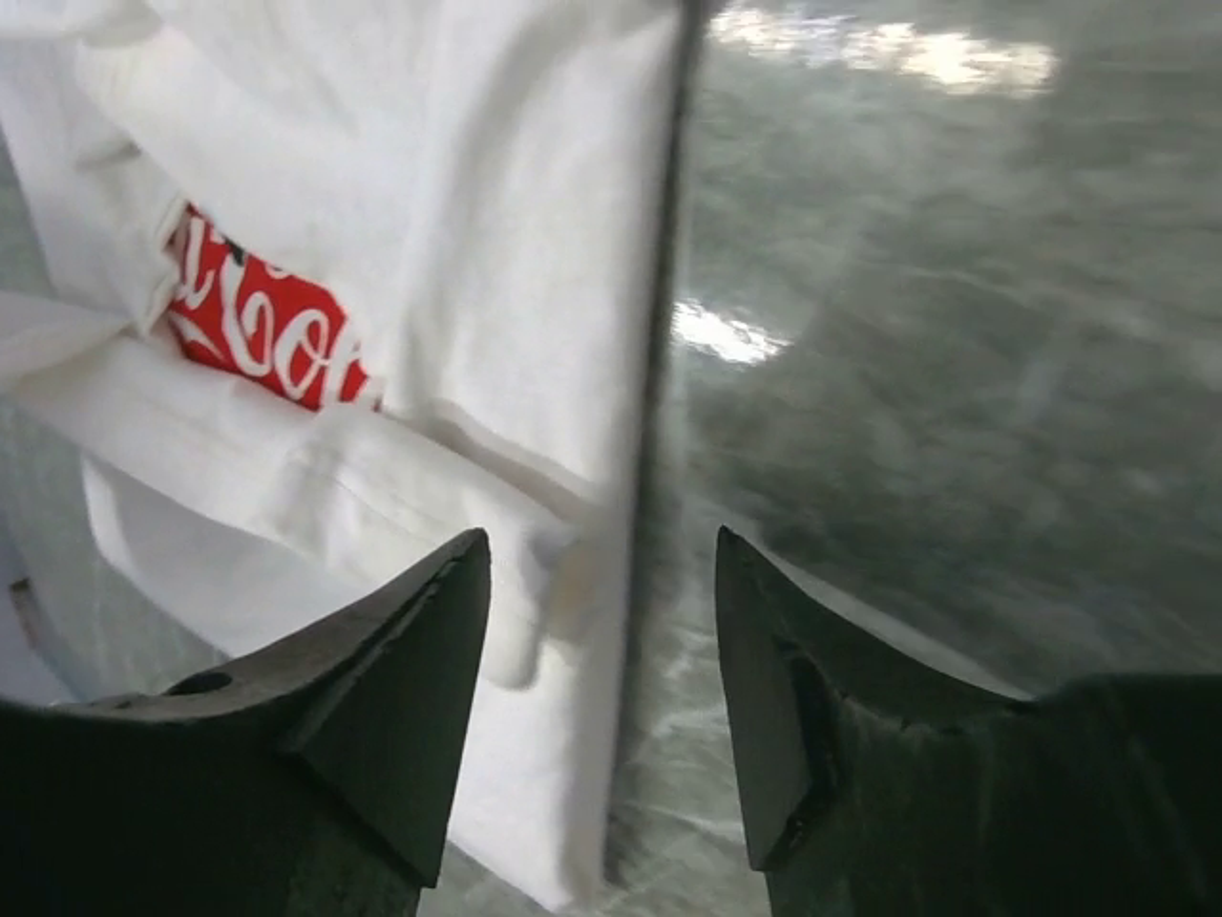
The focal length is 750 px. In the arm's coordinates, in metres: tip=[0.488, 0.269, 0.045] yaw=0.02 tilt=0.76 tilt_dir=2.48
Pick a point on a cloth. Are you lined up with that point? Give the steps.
Cloth: pixel (443, 163)
Spot straight below the gripper: (665, 504)
Error right in the image ≈ -0.047 m
Error up in the image ≈ 0.070 m
Image right, in the arm's axes = (cos(yaw), sin(yaw)) = (cos(0.02), sin(0.02)) = (1.000, 0.020)
Image up, in the arm's axes = (-sin(yaw), cos(yaw)) = (-0.020, 1.000)
Move = error right × image right + error up × image up = -0.047 × (1.000, 0.020) + 0.070 × (-0.020, 1.000) = (-0.048, 0.069) m
Goal = tip + move = (0.488, 0.269) + (-0.048, 0.069) = (0.440, 0.338) m
Distance to move = √((-0.048)² + 0.069²) = 0.084 m
Lined up (within 0.02 m)? 0.084 ≥ 0.02, so no
